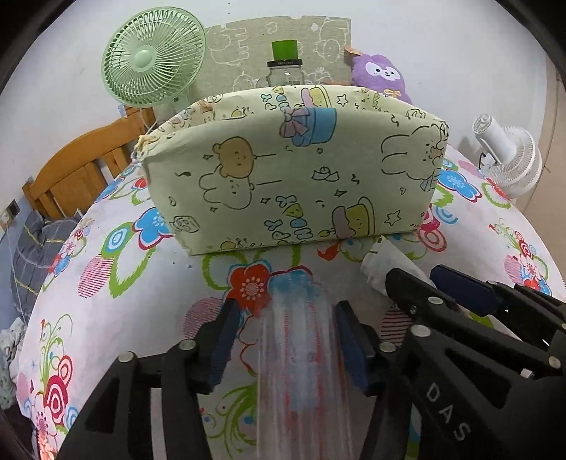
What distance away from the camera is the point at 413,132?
0.09 metres

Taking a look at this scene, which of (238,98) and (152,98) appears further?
(152,98)

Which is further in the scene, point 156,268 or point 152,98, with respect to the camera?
point 152,98

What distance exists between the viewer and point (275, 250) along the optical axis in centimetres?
16.0

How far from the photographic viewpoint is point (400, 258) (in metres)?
0.13

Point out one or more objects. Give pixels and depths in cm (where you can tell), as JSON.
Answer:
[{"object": "flowered tabletop", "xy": [106, 283], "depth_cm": 15.2}, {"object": "fabric box", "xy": [294, 170], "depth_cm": 11.2}, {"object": "see-through striped roll", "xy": [301, 354]}]

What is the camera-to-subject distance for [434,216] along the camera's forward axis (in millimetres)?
176

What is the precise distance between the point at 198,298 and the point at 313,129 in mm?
127

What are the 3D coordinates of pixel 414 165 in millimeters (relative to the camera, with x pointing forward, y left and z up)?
(111, -80, 51)

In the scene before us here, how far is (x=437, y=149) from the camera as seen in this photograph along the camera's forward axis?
0.10m

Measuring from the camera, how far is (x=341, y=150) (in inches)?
4.10

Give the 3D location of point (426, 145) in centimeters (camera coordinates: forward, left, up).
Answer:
(10.0, -8.4, 6.1)

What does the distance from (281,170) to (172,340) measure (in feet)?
0.41

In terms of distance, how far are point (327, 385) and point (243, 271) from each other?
0.09 meters

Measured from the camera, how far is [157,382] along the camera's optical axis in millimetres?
60

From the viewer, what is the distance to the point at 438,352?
4.6 cm

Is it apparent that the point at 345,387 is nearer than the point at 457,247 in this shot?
Yes

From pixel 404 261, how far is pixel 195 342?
125mm
